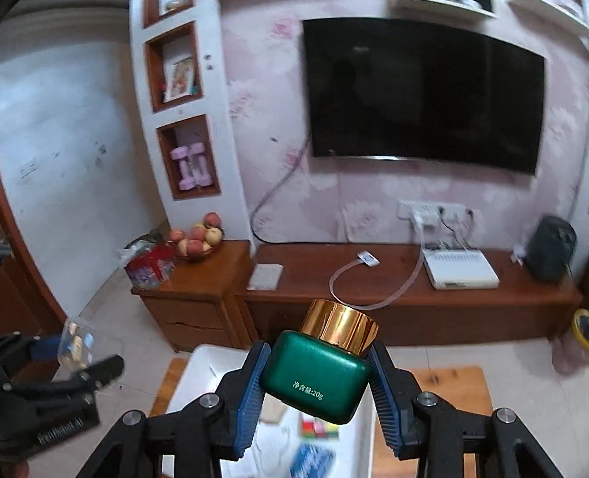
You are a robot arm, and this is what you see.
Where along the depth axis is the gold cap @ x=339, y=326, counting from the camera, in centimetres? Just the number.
10.4
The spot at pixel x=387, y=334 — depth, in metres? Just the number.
1.088
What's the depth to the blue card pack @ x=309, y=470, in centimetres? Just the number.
27.1
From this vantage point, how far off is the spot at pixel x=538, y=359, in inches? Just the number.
34.1
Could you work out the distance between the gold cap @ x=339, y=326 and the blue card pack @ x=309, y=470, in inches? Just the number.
12.7
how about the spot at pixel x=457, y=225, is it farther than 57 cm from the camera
Yes.
